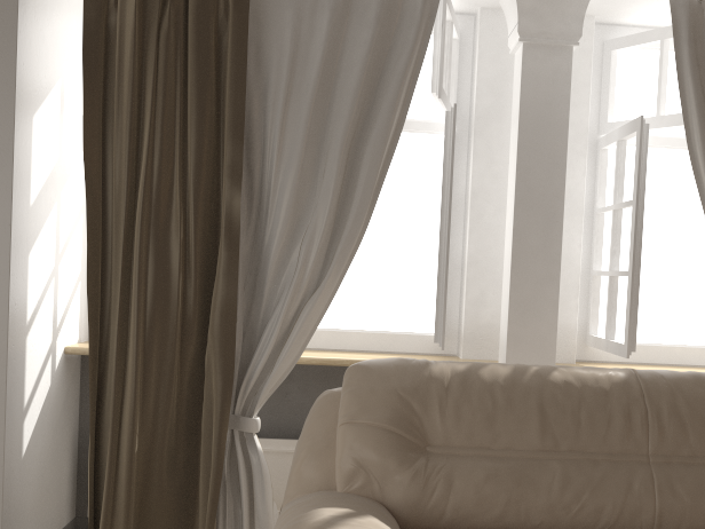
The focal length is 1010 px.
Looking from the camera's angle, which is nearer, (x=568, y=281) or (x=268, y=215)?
(x=268, y=215)

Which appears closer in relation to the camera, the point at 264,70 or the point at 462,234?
the point at 264,70

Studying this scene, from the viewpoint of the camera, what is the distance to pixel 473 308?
171 inches

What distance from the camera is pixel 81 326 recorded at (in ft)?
14.3

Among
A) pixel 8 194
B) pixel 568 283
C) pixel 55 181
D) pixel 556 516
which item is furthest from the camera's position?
pixel 568 283

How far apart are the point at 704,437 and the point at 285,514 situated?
122cm

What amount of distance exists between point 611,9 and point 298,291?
1.83m

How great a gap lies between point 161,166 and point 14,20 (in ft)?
2.12

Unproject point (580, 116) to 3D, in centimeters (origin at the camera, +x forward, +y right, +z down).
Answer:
(434, 98, -64)

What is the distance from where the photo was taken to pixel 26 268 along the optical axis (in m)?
3.62

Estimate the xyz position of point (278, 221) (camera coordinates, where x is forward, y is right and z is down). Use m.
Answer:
(3.62, -0.26, -0.15)

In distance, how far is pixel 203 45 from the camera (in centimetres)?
356

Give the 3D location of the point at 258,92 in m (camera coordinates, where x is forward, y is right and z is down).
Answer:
(3.64, -0.33, -0.60)

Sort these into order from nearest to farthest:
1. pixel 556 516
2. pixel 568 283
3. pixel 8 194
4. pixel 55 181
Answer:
pixel 556 516 → pixel 8 194 → pixel 55 181 → pixel 568 283

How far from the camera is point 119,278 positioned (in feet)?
11.7

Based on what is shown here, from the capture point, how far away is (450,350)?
445 cm

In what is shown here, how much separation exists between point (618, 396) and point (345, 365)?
1435 millimetres

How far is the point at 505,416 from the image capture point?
2.87 m

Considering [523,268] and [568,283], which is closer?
[523,268]

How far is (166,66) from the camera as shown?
3.54m

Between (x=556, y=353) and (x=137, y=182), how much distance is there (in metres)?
1.90

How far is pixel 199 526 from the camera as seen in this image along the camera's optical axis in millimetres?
3602

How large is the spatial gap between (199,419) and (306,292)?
0.59m
